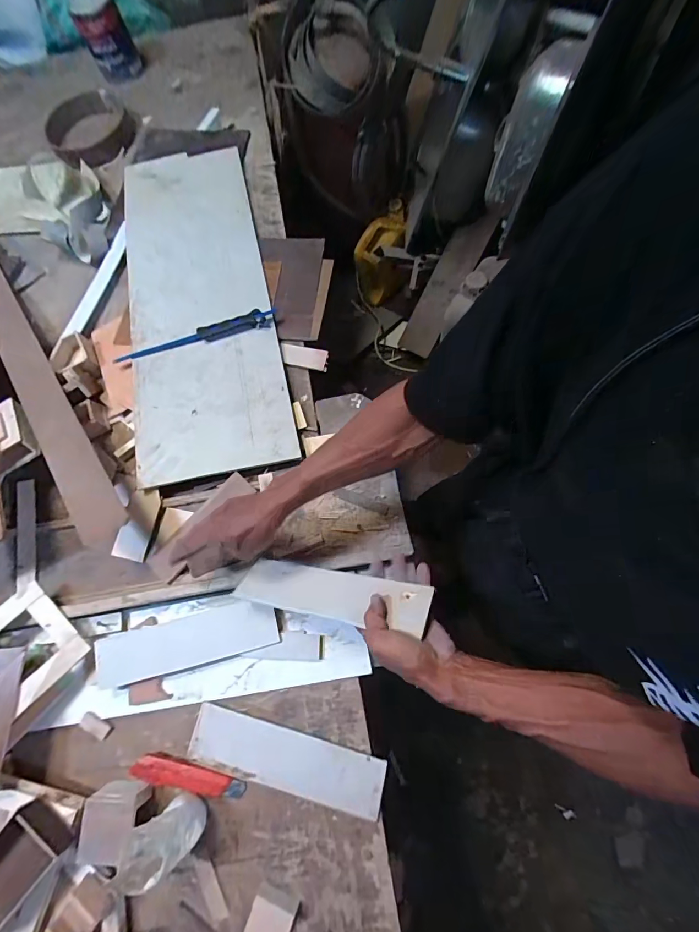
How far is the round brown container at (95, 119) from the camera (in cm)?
86.8
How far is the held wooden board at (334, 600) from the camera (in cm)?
48.9
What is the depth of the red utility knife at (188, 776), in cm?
52.0
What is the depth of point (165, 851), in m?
0.441
